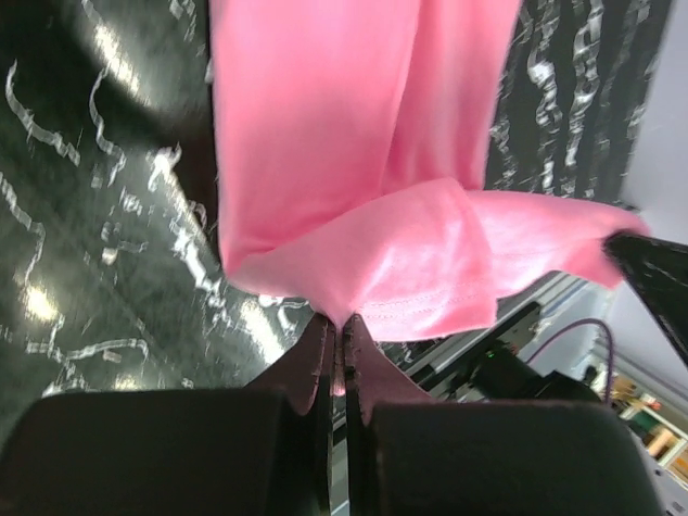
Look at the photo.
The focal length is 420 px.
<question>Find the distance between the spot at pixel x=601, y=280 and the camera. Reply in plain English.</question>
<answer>Roughly 8.8 in.</answer>
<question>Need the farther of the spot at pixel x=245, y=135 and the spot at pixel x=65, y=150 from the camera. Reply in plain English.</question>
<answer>the spot at pixel x=245, y=135</answer>
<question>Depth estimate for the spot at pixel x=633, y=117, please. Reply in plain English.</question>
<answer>The depth is 17.2 in.</answer>
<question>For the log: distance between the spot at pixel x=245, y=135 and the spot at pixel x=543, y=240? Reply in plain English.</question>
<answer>About 6.2 in.</answer>
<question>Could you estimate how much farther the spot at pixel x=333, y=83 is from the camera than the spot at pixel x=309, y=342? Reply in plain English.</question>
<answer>The gap is 4.9 in.</answer>
